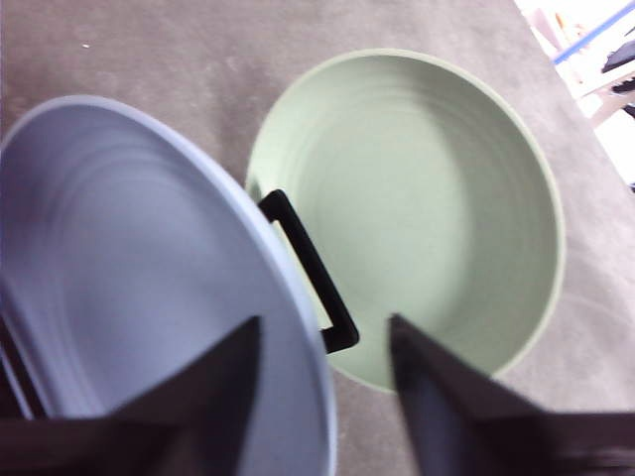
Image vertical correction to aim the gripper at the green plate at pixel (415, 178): up
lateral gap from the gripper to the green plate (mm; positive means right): 53
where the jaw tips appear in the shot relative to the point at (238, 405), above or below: above
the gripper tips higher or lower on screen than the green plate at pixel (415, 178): lower
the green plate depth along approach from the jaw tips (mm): 160
